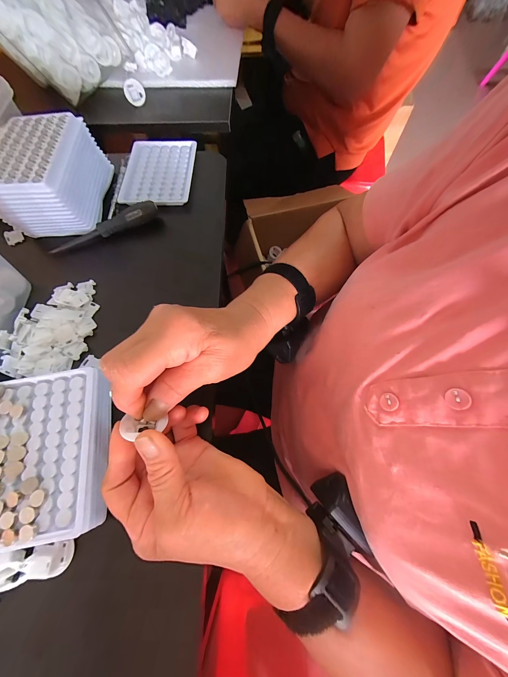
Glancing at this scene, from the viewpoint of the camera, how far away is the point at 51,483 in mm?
194

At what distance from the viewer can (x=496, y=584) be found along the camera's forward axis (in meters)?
0.127

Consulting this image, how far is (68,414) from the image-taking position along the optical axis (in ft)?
0.703

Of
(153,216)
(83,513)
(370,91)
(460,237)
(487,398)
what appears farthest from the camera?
(370,91)

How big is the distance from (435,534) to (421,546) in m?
0.013

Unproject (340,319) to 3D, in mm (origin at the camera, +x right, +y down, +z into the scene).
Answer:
(81, -17, 229)

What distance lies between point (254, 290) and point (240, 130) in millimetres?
610

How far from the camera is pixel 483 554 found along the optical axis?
13.1cm

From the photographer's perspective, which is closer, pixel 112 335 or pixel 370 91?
pixel 112 335

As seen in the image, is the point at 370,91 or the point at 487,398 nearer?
the point at 487,398

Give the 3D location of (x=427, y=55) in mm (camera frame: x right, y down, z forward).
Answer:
(377, -614, 531)

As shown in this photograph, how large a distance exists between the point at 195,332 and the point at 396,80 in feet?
2.534

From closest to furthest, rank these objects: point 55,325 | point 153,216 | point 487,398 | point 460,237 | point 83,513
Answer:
1. point 487,398
2. point 460,237
3. point 83,513
4. point 55,325
5. point 153,216

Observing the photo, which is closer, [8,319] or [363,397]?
[363,397]

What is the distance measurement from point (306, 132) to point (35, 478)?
789 millimetres

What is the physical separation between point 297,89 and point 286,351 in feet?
1.974

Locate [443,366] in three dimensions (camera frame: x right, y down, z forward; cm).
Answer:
(12.4, 1.8, 16.0)

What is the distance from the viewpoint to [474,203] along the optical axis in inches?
6.15

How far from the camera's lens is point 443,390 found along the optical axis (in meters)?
0.156

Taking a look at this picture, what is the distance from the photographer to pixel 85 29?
1.208ft

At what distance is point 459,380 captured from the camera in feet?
0.496

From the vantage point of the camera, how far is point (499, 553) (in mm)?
127

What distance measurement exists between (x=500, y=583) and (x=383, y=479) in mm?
64
